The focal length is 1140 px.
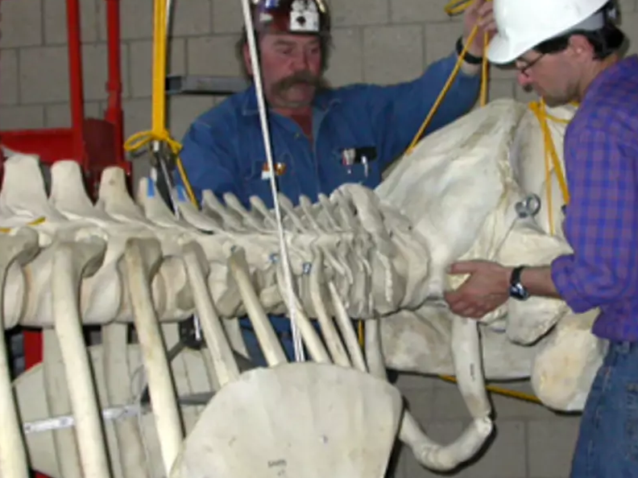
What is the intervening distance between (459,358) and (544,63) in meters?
0.95

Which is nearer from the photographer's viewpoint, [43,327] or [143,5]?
[43,327]

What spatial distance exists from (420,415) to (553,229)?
197 centimetres

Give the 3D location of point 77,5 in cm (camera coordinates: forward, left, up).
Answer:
(450, 93, 91)

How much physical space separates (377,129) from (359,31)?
0.99m

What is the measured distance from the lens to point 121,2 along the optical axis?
17.4 feet

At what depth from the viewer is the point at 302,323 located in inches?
97.4

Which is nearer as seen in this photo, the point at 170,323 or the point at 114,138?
the point at 170,323

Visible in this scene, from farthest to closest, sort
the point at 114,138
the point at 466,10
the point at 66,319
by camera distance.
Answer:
the point at 114,138, the point at 466,10, the point at 66,319

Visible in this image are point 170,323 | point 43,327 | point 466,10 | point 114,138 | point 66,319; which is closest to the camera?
point 66,319

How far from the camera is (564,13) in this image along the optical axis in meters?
2.81

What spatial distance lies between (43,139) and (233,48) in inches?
44.3

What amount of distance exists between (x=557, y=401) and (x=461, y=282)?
44 centimetres

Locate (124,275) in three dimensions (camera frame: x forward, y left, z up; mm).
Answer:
(2329, 392, -75)

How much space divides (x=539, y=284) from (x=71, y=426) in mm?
1191

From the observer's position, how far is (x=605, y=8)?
2.93m

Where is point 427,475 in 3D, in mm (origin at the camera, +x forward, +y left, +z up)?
(5081, -489, -1069)

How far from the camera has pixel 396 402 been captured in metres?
2.37

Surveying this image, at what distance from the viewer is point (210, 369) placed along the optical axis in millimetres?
2823

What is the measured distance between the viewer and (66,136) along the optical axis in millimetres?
4457

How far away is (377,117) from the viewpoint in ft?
14.1

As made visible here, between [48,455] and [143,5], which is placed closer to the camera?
[48,455]

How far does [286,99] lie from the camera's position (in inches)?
167
